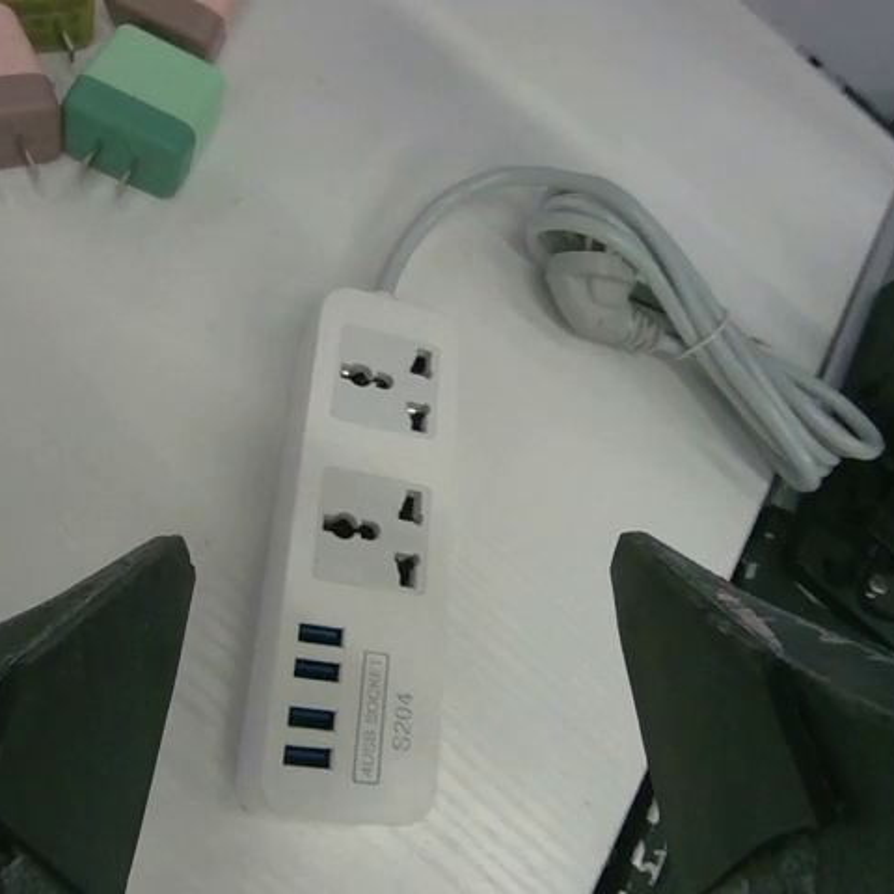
**Question:** To approach the white power strip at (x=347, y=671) from the side away from the green plug, do I come in from the left or right, in the camera view?
**Answer:** right

**Question:** Which of the white power strip or the green plug would a right-to-left scan of the image pass over first?
**Answer:** the white power strip

